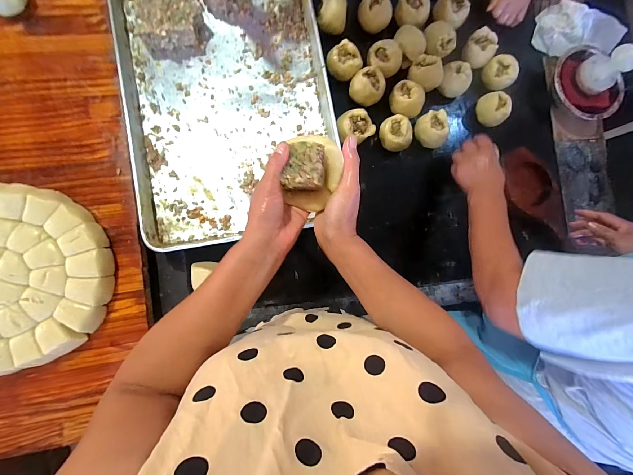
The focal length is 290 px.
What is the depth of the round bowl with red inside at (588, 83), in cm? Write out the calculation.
Opposite edges: (589, 46), (589, 120)
True size: about 18.1 cm
Apparent size = 120 - 46 = 74 px
Distance = focal length * true size / apparent size = 290 * 18.1 / 74 = 70.9 cm
